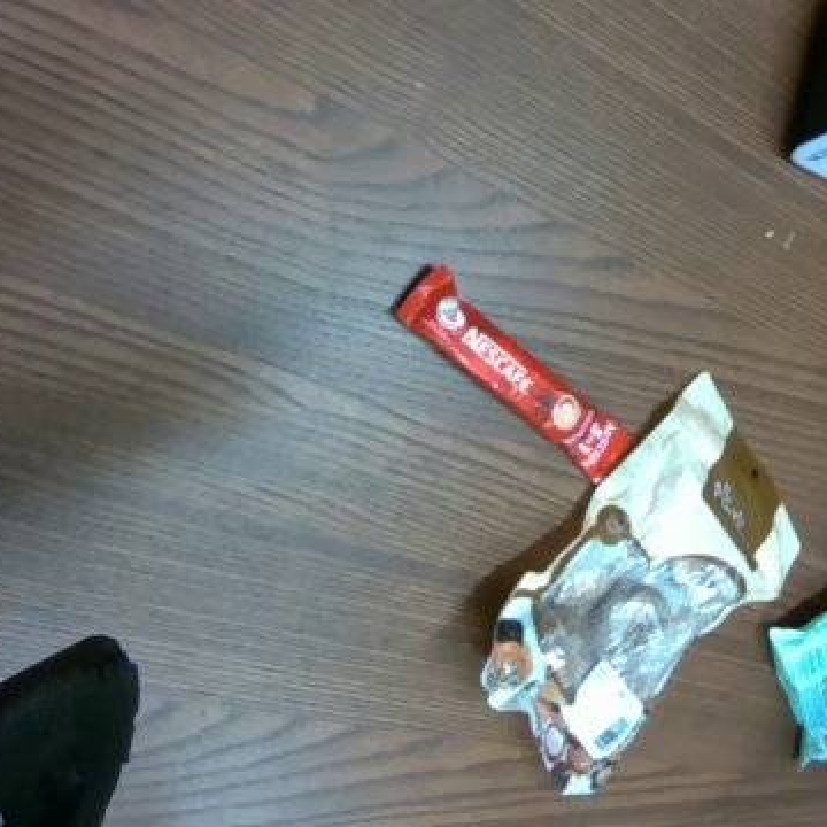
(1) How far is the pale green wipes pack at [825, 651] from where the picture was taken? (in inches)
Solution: 19.9 in
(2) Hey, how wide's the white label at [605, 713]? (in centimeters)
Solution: 3.9 cm
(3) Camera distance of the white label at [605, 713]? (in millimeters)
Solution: 417 mm
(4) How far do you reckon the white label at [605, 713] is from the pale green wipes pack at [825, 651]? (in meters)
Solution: 0.184 m
